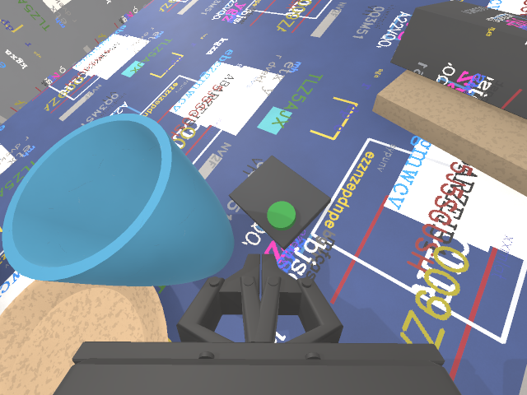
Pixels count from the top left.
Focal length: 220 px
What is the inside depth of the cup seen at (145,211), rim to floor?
0.103 meters
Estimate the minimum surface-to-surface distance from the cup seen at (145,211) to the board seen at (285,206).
0.015 meters
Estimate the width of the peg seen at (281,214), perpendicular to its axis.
0.022 meters
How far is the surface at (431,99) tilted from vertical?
90 deg
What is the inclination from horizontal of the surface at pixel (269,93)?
0 deg
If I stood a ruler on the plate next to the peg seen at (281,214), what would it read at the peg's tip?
0.007 meters
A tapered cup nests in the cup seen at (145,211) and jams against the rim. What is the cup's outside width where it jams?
0.066 meters
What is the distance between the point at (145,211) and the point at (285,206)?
0.110 meters
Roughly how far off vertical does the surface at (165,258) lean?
1 deg
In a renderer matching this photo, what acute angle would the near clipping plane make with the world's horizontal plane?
28 deg
